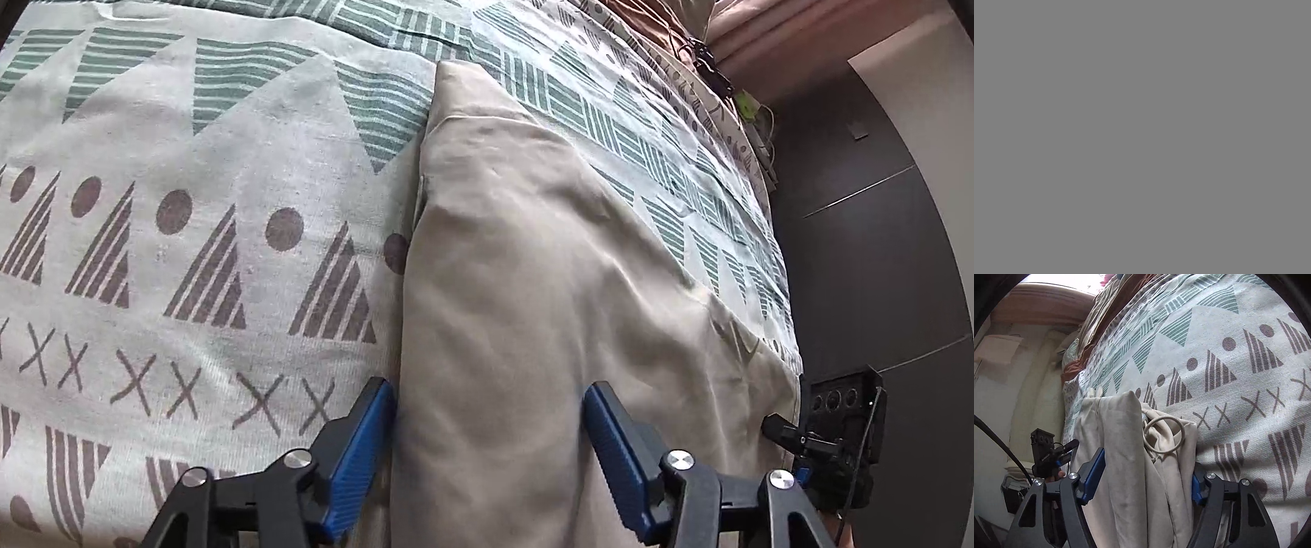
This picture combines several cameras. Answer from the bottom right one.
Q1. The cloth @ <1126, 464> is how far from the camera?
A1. 10.1 centimeters

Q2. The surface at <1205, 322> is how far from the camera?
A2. 11.2 centimeters

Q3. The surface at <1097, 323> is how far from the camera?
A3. 57.0 centimeters

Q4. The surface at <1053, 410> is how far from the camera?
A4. 110.7 centimeters

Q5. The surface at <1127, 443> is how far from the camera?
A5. 10.4 centimeters

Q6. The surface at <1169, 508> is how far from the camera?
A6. 9.2 centimeters

